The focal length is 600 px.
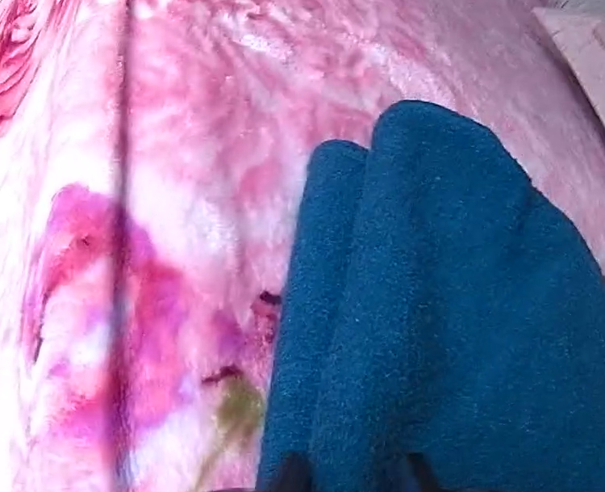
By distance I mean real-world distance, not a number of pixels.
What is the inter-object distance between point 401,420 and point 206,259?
0.293 feet

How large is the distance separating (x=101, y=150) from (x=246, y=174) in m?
0.062

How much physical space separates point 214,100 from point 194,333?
110 mm

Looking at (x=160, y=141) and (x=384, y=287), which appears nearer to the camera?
(x=384, y=287)

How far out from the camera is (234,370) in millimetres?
193

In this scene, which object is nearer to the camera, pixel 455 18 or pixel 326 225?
pixel 326 225

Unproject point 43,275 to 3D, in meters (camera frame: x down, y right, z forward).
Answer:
(0.008, -0.083, 0.182)

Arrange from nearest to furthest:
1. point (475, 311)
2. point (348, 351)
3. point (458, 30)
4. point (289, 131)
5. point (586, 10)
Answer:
point (348, 351) < point (475, 311) < point (289, 131) < point (458, 30) < point (586, 10)

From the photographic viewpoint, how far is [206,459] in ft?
0.557

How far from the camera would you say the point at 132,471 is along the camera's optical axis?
0.159 metres

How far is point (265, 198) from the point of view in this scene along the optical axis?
245 mm

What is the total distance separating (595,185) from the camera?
675 millimetres

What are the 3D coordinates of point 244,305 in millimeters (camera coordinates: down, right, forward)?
(20, -20, 210)

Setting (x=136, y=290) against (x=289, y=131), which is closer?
(x=136, y=290)

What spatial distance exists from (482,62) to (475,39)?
4.1 centimetres

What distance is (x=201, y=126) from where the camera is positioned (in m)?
0.242

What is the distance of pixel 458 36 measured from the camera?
570 mm

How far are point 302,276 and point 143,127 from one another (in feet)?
0.282

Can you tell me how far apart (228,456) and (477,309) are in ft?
0.308

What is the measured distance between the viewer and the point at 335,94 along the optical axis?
325 millimetres

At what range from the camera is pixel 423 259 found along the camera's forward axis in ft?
0.660

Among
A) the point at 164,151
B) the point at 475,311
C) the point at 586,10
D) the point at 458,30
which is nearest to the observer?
the point at 475,311

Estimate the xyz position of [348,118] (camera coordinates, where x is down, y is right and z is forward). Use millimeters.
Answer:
(-69, 23, 320)
